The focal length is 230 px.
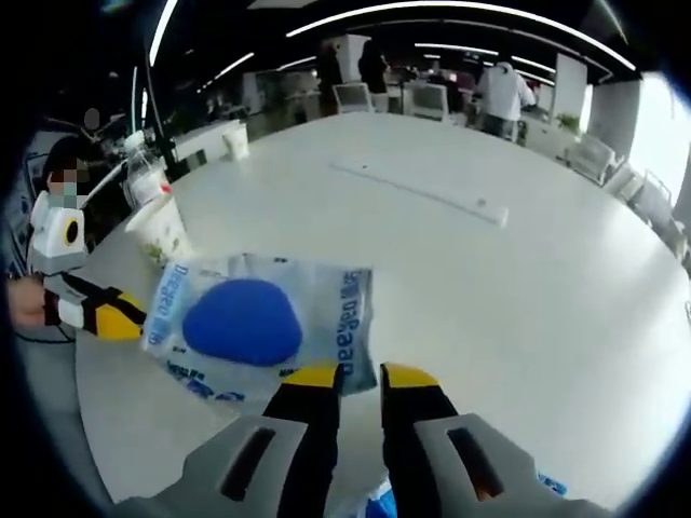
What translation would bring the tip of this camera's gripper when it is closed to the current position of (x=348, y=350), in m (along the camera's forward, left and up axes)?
(0.004, 0.017, 0.003)

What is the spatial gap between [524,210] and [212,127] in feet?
7.322

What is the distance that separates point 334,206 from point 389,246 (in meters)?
0.100

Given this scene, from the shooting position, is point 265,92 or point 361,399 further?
point 265,92

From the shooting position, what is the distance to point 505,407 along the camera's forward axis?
0.108 metres

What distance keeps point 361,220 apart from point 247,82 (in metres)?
5.123

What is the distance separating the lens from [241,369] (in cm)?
13.4

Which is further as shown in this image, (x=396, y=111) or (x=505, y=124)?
(x=396, y=111)

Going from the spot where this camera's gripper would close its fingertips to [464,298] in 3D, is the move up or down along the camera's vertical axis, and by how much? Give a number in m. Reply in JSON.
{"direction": "up", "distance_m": 0.026}

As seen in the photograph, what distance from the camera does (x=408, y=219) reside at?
0.836 ft

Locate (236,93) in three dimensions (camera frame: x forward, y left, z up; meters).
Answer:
(3.161, 2.414, 3.423)

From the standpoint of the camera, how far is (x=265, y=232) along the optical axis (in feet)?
0.833

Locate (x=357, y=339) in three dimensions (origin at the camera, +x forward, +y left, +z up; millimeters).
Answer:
(133, 0, -46)

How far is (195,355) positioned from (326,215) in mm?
207

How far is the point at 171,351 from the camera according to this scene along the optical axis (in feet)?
0.451

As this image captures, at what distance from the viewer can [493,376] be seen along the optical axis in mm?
126

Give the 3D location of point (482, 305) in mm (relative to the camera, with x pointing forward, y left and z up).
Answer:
(168, -104, -35)

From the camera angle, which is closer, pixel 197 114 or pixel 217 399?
pixel 217 399

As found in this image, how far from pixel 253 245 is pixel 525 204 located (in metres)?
0.389

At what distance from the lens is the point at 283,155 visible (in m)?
0.459

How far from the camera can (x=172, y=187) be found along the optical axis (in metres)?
0.457

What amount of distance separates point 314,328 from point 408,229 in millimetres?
147

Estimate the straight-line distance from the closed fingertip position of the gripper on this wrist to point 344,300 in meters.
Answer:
0.052

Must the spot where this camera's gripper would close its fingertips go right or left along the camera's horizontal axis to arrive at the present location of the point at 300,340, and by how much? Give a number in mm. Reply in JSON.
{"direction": "left", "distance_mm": 50}

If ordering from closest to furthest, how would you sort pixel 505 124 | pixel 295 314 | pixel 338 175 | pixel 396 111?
pixel 295 314
pixel 338 175
pixel 505 124
pixel 396 111

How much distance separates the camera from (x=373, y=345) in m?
0.153

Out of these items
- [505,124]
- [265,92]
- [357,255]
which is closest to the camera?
[357,255]
